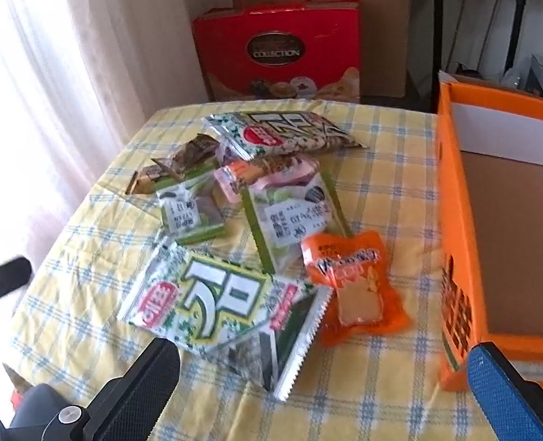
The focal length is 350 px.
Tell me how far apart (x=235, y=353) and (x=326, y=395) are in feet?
0.200

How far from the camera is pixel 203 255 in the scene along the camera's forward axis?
0.253m

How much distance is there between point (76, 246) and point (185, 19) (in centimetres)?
40.5

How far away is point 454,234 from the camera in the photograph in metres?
0.184

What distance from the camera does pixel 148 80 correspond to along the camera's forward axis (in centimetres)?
47.8

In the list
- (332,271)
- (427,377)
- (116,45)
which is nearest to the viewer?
(427,377)

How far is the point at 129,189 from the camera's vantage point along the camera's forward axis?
0.340 metres

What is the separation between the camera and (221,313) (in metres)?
0.222

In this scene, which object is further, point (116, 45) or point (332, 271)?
point (116, 45)

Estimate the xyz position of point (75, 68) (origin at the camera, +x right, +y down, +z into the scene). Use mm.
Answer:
(-266, -200, 375)

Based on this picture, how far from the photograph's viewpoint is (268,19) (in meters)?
0.569

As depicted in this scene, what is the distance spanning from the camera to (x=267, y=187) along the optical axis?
27.4cm

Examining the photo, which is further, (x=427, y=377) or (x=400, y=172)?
(x=400, y=172)

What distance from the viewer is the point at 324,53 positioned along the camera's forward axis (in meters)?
0.595

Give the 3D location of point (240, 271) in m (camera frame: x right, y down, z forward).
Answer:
(-0.021, 0.034, 0.236)

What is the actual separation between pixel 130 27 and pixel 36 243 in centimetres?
37.7

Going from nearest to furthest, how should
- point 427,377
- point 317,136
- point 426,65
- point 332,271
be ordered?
1. point 427,377
2. point 332,271
3. point 317,136
4. point 426,65

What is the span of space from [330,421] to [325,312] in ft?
0.230

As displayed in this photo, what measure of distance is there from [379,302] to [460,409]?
0.292ft

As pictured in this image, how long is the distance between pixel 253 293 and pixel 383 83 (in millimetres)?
638

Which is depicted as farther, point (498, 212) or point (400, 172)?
point (400, 172)

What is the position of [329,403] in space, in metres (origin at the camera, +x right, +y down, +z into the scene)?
(0.032, 0.108, 0.183)

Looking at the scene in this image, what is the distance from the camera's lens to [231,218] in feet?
0.988
